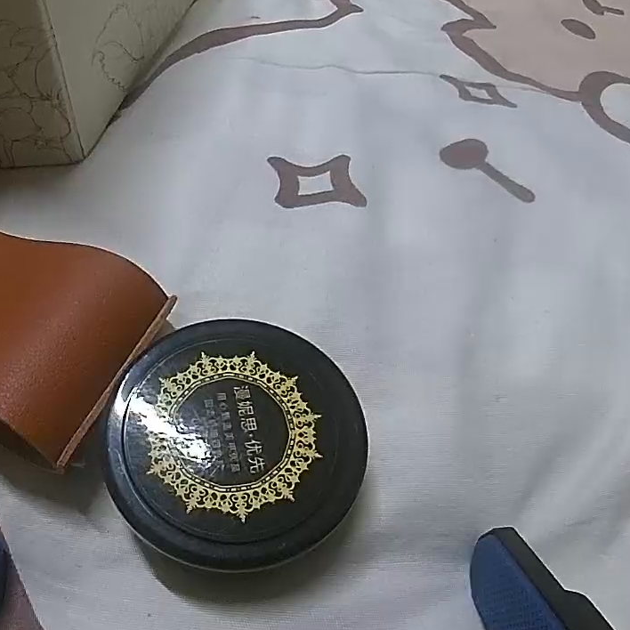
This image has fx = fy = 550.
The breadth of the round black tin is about 0.045 meters.
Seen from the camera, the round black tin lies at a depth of 0.092 meters.
